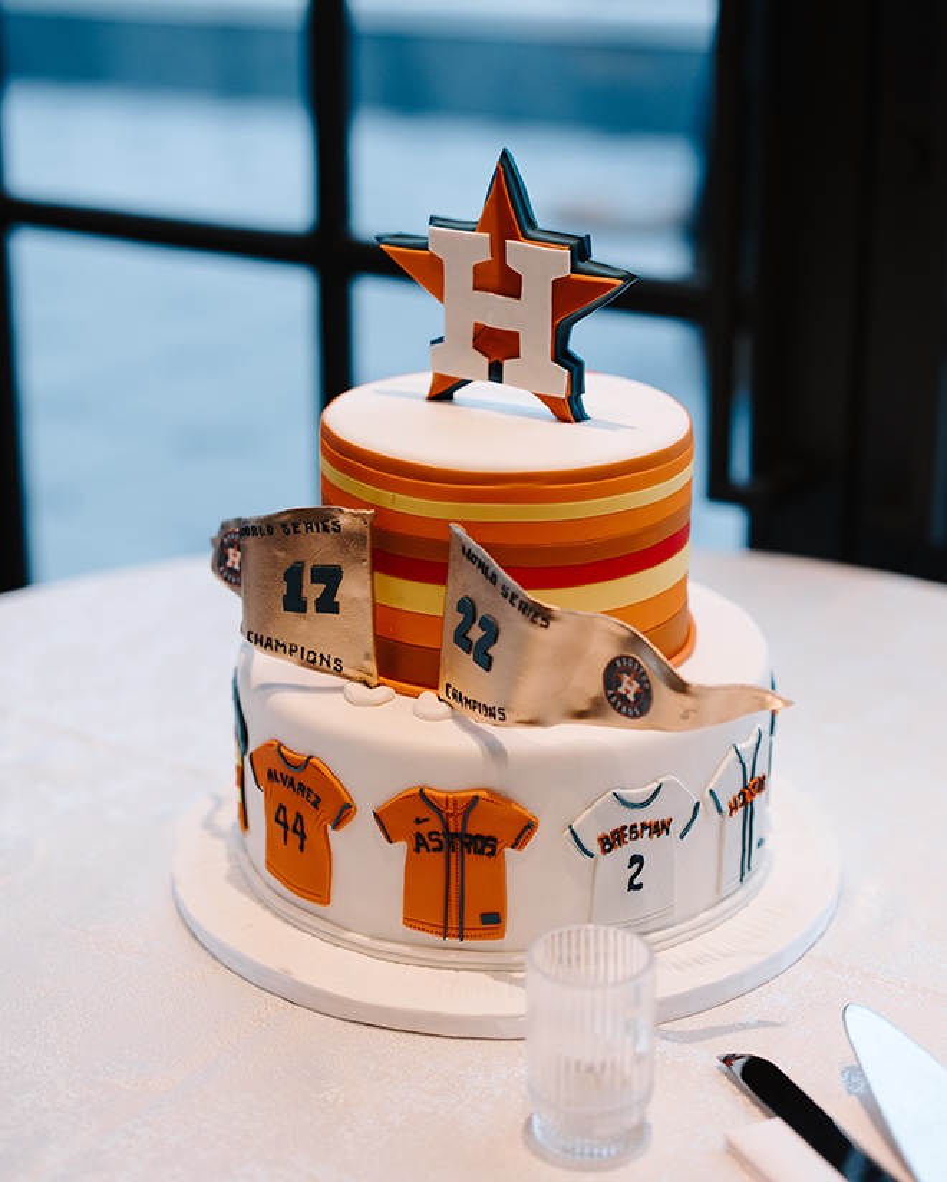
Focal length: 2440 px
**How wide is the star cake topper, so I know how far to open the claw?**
8.9 cm

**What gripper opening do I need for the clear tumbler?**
4.2 cm

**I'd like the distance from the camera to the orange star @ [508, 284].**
97.0 cm

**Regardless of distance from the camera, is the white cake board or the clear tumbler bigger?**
the white cake board

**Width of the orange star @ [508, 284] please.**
9.6 cm

